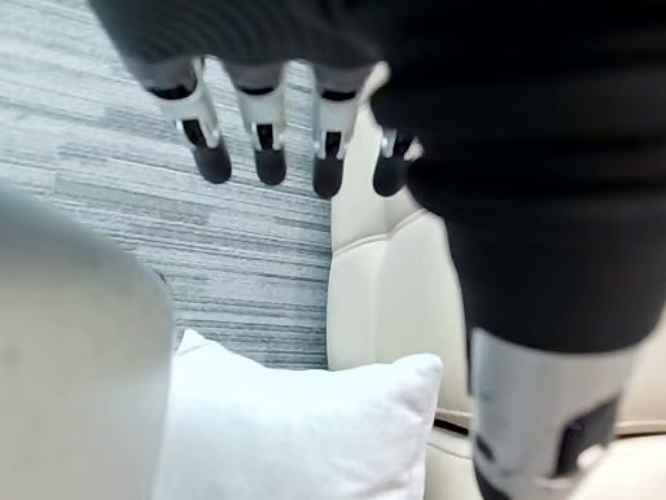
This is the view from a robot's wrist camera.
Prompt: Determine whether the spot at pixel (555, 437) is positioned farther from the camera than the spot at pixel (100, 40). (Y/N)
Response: N

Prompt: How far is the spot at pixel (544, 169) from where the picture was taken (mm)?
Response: 55mm

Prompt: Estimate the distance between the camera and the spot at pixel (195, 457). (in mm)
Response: 378mm

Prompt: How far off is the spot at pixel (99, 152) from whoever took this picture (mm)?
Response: 530mm

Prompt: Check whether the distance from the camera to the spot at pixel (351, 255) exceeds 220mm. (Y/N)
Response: Y

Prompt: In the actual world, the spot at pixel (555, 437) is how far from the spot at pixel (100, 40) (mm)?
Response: 688mm

